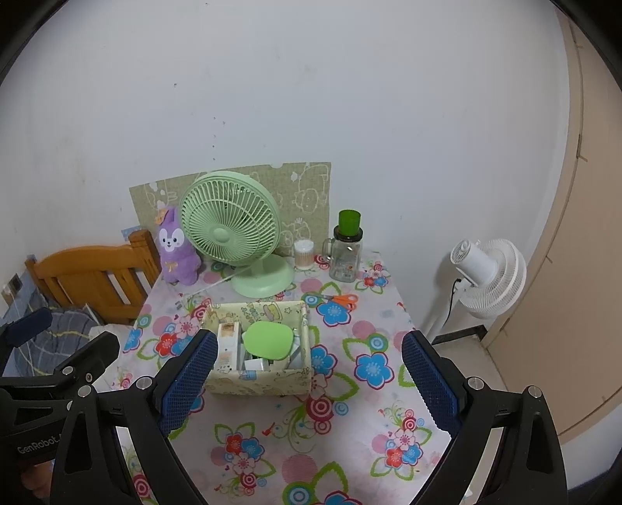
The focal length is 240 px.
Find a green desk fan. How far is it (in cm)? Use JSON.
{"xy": [229, 216], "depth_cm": 40.5}
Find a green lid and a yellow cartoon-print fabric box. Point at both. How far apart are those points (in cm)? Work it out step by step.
Green lid: pixel (348, 218), depth ≈ 53.8 cm
Yellow cartoon-print fabric box: pixel (288, 312), depth ≈ 46.1 cm
Difference in the image plane ≈ 24.1 cm
Depth difference = 53.8 - 46.1 = 7.7 cm
Total distance = √(difference in the image plane² + depth difference²) = √(24.1² + 7.7²) = 25.3 cm
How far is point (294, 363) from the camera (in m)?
0.436
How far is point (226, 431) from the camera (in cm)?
32.8
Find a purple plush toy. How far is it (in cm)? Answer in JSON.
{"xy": [180, 260], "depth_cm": 59.1}
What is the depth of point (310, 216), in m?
0.674
